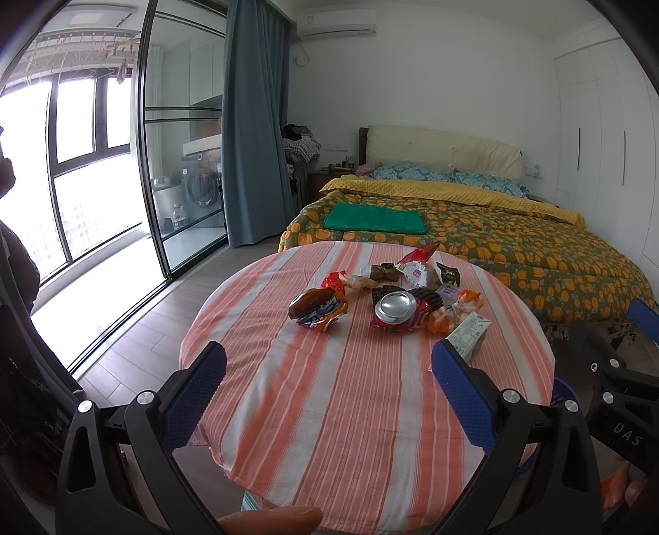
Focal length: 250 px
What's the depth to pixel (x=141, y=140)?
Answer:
102.8 centimetres
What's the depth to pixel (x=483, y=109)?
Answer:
180.9 centimetres
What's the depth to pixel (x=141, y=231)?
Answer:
243.7 centimetres
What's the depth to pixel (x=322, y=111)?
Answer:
230.4 centimetres
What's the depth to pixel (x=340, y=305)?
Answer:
38.7 centimetres
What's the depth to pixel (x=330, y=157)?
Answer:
254.4 centimetres
